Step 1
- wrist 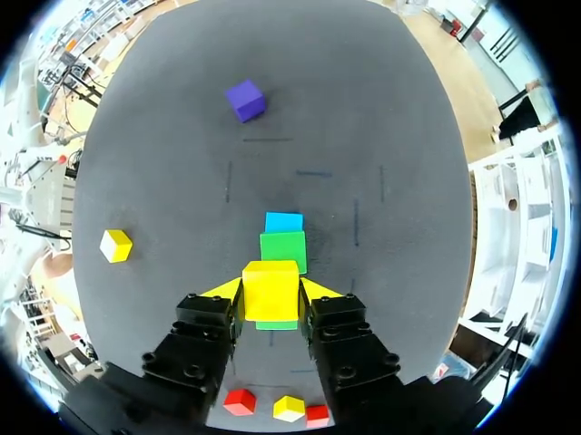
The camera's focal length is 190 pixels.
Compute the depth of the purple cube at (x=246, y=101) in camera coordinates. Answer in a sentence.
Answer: That's 0.167 m.
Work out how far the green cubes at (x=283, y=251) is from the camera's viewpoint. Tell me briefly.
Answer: 0.126 m from the camera.
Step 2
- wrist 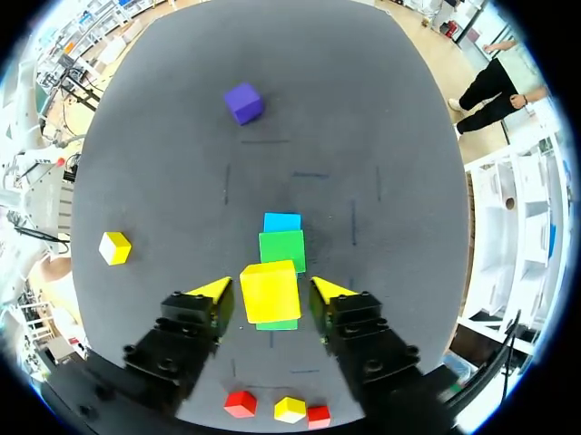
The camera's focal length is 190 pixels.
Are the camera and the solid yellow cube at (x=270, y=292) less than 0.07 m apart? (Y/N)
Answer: N
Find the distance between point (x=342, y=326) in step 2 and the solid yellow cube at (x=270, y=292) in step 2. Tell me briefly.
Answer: 0.044 m or so.
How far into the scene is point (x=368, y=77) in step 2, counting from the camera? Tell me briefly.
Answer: Maybe 0.204 m.
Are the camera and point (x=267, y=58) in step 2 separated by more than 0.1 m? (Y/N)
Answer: Y
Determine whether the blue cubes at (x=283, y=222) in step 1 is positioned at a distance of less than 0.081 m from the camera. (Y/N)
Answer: N
